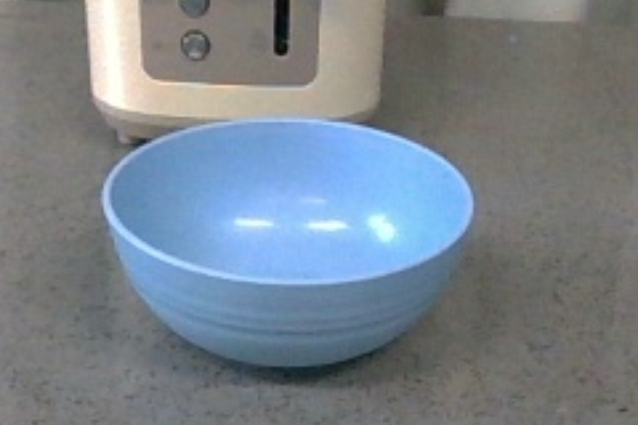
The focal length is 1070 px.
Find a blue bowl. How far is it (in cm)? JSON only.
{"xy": [283, 243], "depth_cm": 44.5}
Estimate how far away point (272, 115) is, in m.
0.523
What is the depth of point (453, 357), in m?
0.403
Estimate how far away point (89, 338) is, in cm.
40.5
